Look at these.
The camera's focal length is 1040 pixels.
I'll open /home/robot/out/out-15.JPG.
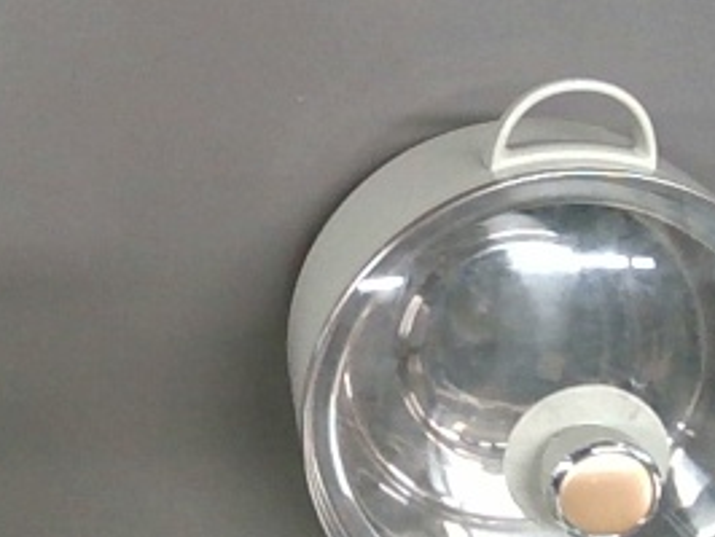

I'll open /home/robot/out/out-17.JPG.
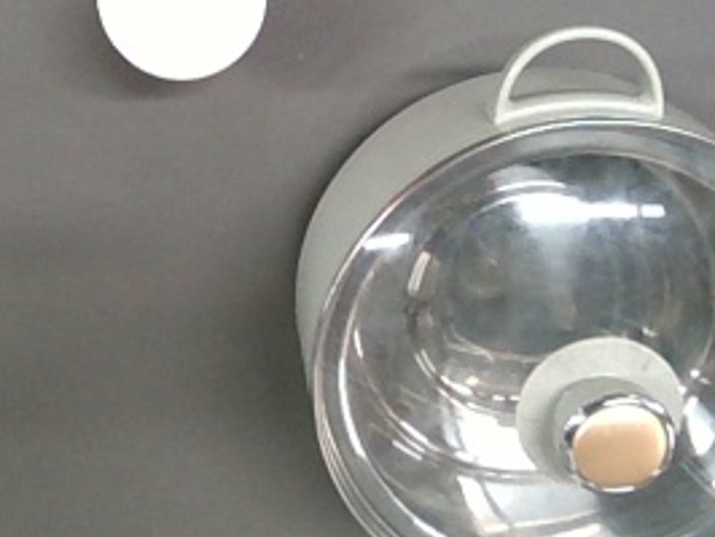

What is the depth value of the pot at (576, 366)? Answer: roughly 43.9 cm
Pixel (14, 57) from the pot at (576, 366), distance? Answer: roughly 32.7 cm
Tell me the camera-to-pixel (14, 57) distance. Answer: roughly 53.8 cm
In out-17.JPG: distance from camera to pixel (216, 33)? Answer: roughly 49.4 cm
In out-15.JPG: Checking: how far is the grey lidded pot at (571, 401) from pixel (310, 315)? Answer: roughly 13.1 cm
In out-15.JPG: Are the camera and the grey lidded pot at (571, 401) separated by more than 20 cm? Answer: yes
